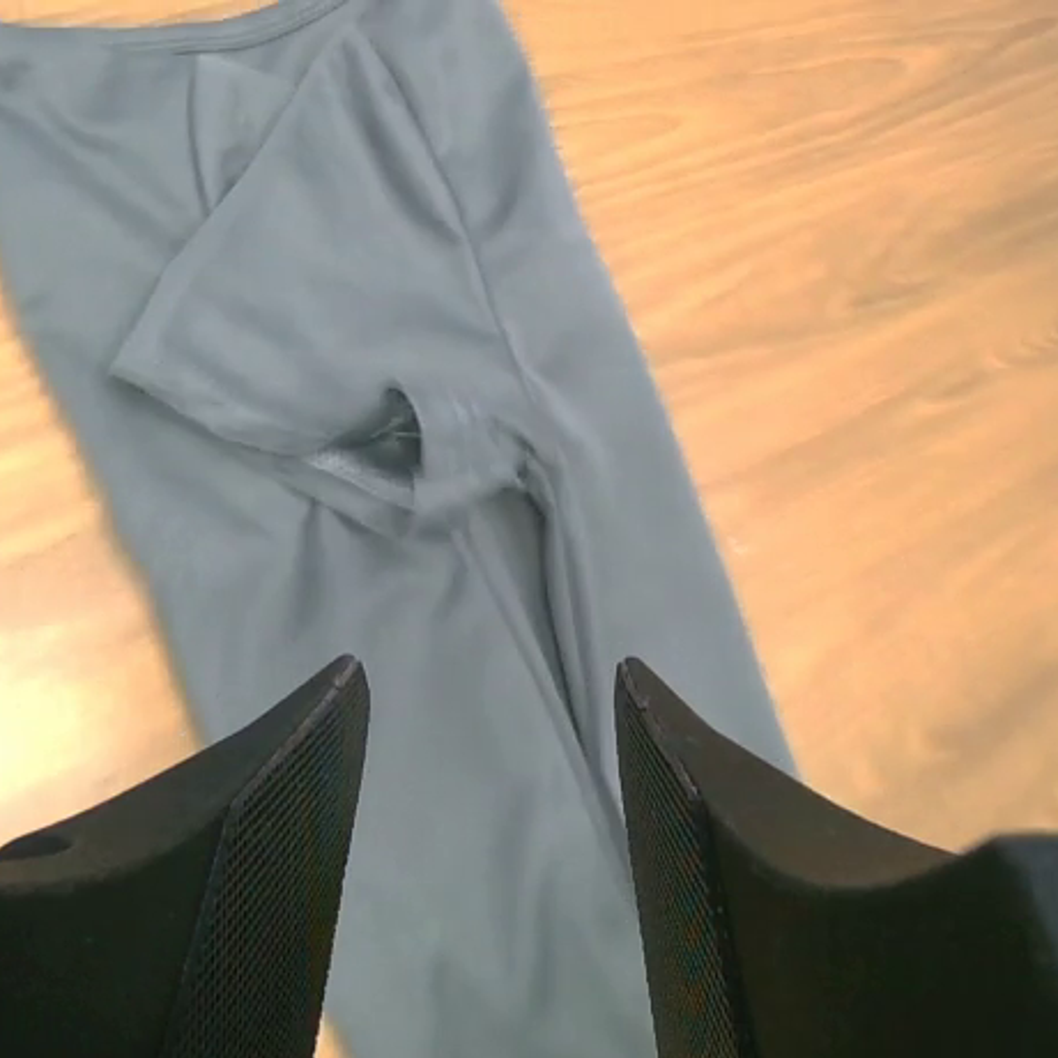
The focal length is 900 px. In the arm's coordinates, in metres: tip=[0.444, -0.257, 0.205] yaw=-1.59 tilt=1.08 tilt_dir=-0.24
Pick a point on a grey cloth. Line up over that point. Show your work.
Grey cloth: at (320, 316)
Where the gripper would land: (312, 695)
Gap right in the image ≈ -0.002 m
Gap up in the image ≈ 0.138 m
Image right, in the arm's axes = (cos(yaw), sin(yaw)) = (cos(-1.59), sin(-1.59)) = (-0.019, -1.000)
Image up, in the arm's axes = (-sin(yaw), cos(yaw)) = (1.000, -0.019)
Move = gap right × image right + gap up × image up = -0.002 × (-0.019, -1.000) + 0.138 × (1.000, -0.019) = (0.138, -0.001) m
New position = tip + move = (0.444, -0.257) + (0.138, -0.001) = (0.582, -0.258) m
Distance to move = √(0.138² + (-0.001)²) = 0.138 m
Lined up already (within 0.02 m)? 0.138 ≥ 0.02, so no
